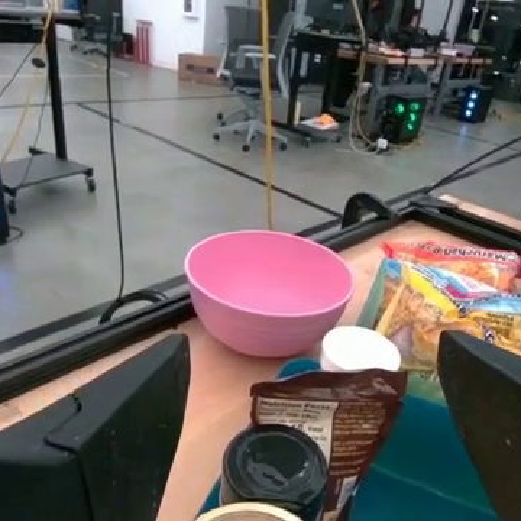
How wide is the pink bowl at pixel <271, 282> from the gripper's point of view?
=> I'd say 13.8 centimetres.
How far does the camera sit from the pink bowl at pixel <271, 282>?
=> 47.8 centimetres, roughly.
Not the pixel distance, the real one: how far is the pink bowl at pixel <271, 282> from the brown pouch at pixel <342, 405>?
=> 24.9 centimetres or so.
